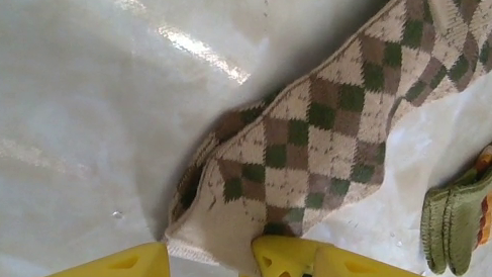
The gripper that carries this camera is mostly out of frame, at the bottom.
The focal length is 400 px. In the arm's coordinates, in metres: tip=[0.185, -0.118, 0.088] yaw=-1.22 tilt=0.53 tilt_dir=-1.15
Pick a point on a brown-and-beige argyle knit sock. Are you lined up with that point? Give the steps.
Brown-and-beige argyle knit sock: pixel (296, 156)
Spot straight below the gripper: (141, 137)
Gap right in the image ≈ 0.063 m
Gap up in the image ≈ -0.018 m
Image right, in the arm's axes = (cos(yaw), sin(yaw)) = (cos(-1.22), sin(-1.22)) = (0.344, -0.939)
Image up, in the arm's axes = (-sin(yaw), cos(yaw)) = (0.939, 0.344)
Move = gap right × image right + gap up × image up = 0.063 × (0.344, -0.939) + (-0.018) × (0.939, 0.344) = (0.005, -0.065) m
Target = tip + move = (0.185, -0.118) + (0.005, -0.065) = (0.190, -0.183) m
Distance to move = √(0.005² + (-0.065)²) = 0.065 m
Lined up (within 0.02 m)? 0.065 ≥ 0.02, so no
